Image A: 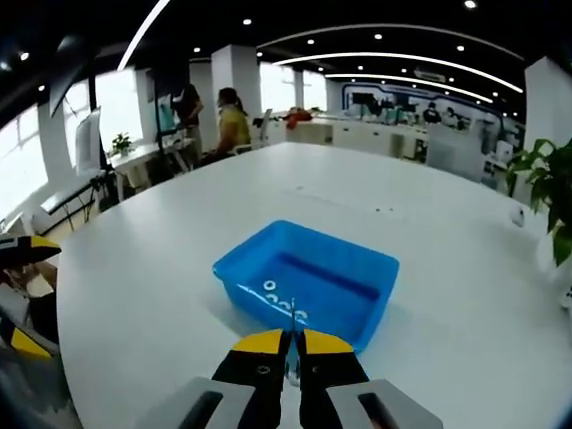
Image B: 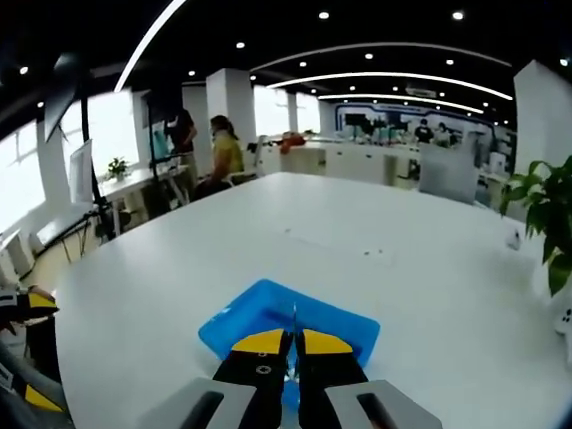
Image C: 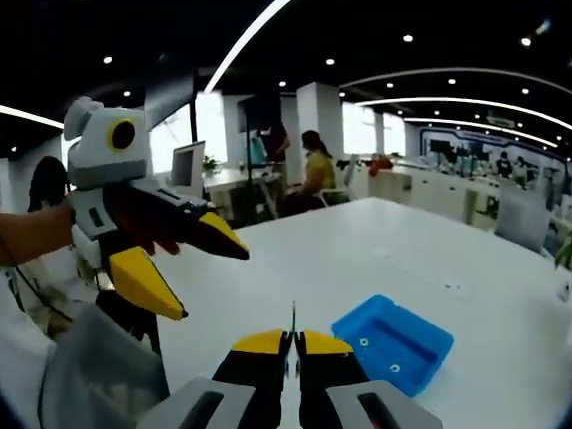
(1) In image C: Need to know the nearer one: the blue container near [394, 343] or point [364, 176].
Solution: the blue container near [394, 343]
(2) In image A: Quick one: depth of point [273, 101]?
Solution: about 514.7 cm
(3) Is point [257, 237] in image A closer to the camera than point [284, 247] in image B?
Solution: yep
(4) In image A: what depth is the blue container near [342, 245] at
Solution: about 23.7 cm
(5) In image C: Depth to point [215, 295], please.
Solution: about 43.2 cm
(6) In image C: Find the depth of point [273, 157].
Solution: about 263.1 cm
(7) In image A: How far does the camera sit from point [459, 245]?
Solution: about 28.8 cm
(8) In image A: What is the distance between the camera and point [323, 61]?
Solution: about 477.3 cm
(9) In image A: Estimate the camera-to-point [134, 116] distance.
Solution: about 322.8 cm
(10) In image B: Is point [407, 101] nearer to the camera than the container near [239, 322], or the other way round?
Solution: the container near [239, 322]
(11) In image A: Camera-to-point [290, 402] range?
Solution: about 12.5 cm
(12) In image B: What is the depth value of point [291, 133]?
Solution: about 324.8 cm
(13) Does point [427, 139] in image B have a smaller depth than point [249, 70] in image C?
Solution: nope
